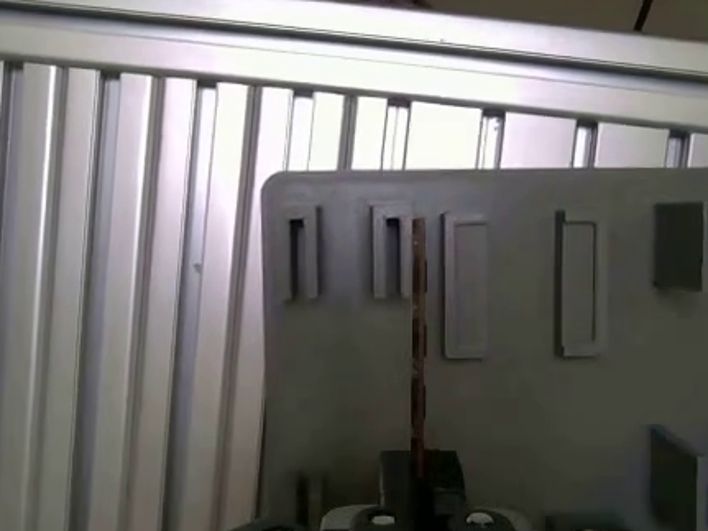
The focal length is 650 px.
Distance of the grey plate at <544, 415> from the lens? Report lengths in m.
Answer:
Along the camera's viewing axis, the grey plate at <544, 415> is 0.266 metres out.
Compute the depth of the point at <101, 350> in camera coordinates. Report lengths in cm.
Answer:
The distance between the lens and the point at <101, 350> is 27.1 centimetres.
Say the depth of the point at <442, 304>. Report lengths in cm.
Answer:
Looking through the camera, the point at <442, 304> is about 25.8 centimetres away.
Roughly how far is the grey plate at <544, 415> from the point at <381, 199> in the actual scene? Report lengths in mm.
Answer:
The distance separating the grey plate at <544, 415> and the point at <381, 199> is roughly 111 millimetres.
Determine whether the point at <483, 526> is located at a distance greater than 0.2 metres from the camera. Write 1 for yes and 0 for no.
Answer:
0
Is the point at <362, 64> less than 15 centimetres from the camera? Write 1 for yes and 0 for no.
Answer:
0
